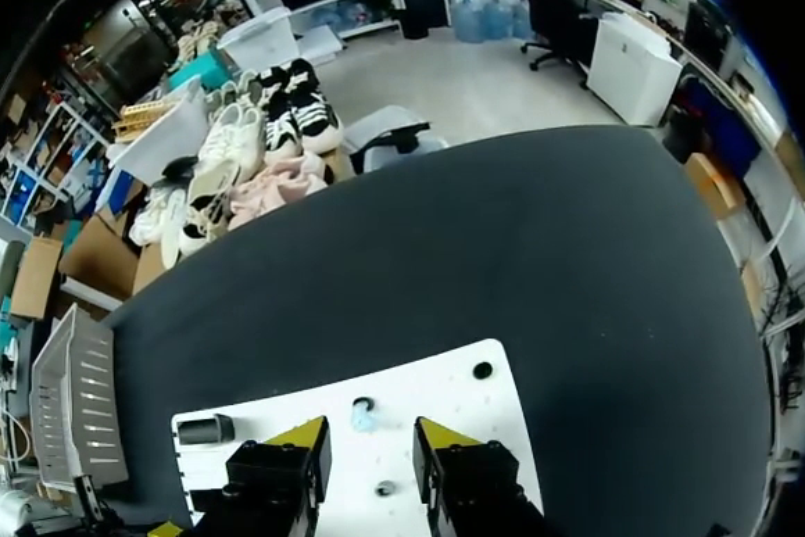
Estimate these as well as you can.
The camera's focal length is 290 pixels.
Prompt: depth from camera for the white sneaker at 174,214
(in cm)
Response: 64.6 cm

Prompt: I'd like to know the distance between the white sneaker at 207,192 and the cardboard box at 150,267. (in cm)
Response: 33.7 cm

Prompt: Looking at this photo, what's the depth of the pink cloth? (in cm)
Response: 51.7 cm

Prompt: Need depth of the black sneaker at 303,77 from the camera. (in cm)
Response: 69.4 cm

